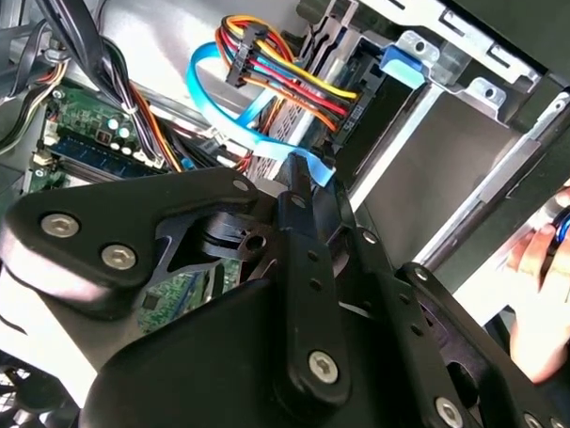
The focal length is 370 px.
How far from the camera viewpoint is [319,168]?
15.6 cm

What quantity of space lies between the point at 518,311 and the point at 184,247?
0.428 m

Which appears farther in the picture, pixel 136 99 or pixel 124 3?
pixel 124 3

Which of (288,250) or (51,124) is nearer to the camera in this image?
(288,250)

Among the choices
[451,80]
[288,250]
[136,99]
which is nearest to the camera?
[288,250]

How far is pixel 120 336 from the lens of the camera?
0.067m

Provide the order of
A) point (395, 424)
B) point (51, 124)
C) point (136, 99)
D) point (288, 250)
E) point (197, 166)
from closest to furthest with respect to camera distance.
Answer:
point (395, 424) → point (288, 250) → point (136, 99) → point (197, 166) → point (51, 124)

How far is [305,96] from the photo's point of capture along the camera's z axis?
0.145 metres

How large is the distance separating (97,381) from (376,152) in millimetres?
139

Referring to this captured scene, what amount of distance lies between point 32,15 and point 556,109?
310 mm

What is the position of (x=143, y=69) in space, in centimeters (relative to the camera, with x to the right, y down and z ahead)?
(-10.8, -11.1, 28.2)

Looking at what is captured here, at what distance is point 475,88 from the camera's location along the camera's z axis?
0.481ft

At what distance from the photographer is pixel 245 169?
0.835ft

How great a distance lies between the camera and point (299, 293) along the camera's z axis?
7.8 centimetres

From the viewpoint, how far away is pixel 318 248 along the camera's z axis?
0.095 m

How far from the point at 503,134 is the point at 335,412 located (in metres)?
0.169

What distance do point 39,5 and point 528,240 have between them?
0.438m

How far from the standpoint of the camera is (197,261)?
0.357 feet

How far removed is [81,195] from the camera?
0.078 m

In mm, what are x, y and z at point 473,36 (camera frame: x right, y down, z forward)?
(64, -60, 125)

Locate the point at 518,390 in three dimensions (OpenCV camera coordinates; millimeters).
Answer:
(54, 41, 86)

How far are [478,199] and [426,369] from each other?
11.2cm

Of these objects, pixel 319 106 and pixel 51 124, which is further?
pixel 51 124
